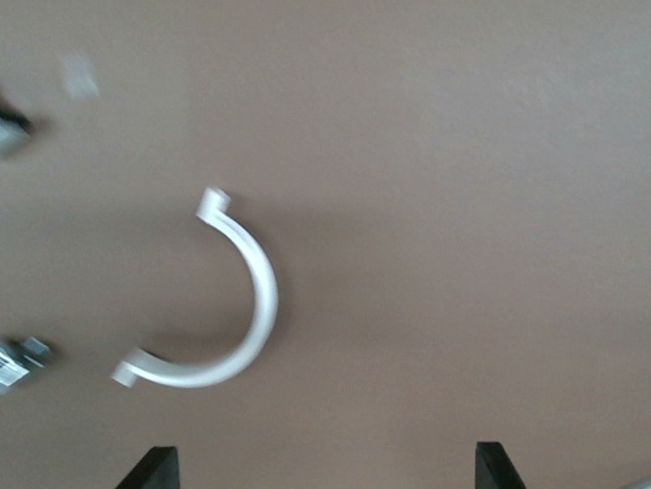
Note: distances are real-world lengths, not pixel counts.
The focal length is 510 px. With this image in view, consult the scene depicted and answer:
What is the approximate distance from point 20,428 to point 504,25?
0.56m

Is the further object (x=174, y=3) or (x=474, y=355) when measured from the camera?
(x=474, y=355)

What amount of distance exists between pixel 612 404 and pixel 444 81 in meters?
0.32

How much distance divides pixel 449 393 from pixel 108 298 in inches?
12.60

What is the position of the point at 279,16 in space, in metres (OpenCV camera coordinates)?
(-0.035, -0.180, 0.410)

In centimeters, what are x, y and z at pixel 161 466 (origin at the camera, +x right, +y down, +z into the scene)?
(-4.4, 6.0, 13.9)

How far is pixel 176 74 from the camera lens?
425mm

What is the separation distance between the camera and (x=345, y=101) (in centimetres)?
41.6

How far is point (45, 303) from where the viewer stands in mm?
472

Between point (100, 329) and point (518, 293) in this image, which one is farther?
point (100, 329)

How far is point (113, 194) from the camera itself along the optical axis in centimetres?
44.8

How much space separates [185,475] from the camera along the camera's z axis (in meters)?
0.49

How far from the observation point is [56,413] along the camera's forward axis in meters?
0.49

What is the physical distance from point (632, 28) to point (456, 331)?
11.09 inches

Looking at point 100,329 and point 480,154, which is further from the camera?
point 100,329

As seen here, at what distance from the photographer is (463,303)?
0.44 metres

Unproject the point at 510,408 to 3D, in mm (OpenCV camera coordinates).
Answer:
(170, 151, 449)

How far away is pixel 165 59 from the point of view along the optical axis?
424mm

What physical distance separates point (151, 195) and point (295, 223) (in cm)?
12.5

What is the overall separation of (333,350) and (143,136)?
9.61 inches

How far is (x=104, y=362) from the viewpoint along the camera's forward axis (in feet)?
1.57
